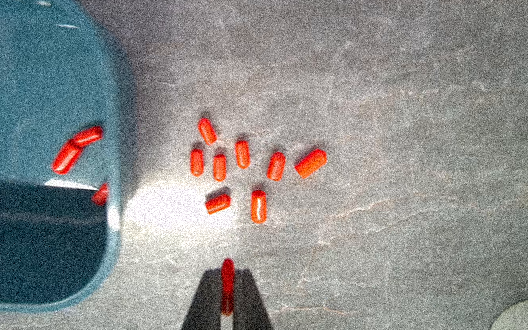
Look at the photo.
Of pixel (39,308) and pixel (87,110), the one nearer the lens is pixel (39,308).
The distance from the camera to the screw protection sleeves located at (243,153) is 191 millimetres.
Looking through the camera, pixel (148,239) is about 209 millimetres away.
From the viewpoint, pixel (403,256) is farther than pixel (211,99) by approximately 73 millimetres.
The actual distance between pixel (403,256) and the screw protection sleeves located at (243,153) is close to 164 millimetres.
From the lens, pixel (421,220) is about 247 millimetres away.
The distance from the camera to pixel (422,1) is 189 millimetres.
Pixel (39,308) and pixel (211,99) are 150 millimetres apart.
